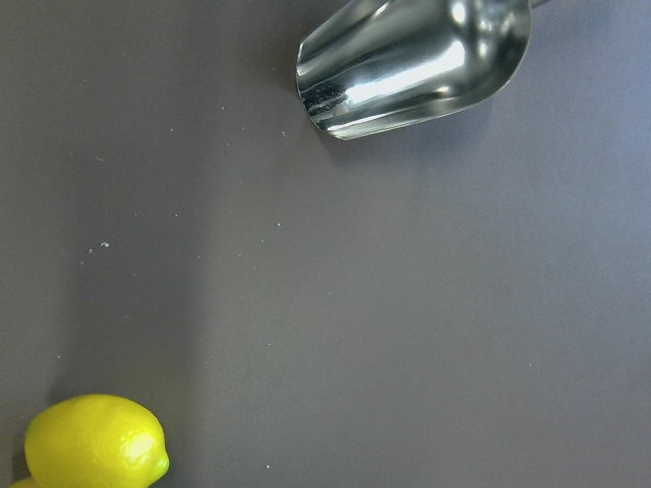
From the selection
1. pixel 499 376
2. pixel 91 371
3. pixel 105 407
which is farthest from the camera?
pixel 499 376

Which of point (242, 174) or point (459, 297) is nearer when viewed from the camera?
point (242, 174)

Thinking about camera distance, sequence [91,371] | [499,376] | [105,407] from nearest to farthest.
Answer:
[105,407] < [91,371] < [499,376]

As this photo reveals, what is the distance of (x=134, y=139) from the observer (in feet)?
1.04

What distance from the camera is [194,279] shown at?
33.2cm

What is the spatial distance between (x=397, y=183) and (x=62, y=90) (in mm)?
234

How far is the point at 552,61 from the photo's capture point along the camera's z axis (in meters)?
0.34

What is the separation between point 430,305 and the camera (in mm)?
348

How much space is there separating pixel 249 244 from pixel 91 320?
123 mm

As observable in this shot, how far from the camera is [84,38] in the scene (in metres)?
0.31

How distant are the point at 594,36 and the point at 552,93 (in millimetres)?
50

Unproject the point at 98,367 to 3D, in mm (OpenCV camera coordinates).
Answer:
(-162, 89, 334)

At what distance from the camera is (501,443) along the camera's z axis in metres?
0.37

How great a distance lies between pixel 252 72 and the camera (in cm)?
31.9

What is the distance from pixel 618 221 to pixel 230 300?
0.29m

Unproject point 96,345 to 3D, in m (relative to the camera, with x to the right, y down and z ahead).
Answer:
(-0.163, 0.073, 0.332)

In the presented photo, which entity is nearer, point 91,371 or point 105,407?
point 105,407

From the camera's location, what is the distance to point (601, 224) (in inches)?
13.84

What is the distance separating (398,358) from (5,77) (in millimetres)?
331

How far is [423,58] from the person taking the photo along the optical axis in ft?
0.99

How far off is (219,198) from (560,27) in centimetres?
27.0

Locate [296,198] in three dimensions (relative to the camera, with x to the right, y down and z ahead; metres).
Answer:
(-0.021, -0.031, 0.331)

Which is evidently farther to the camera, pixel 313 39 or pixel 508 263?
pixel 508 263
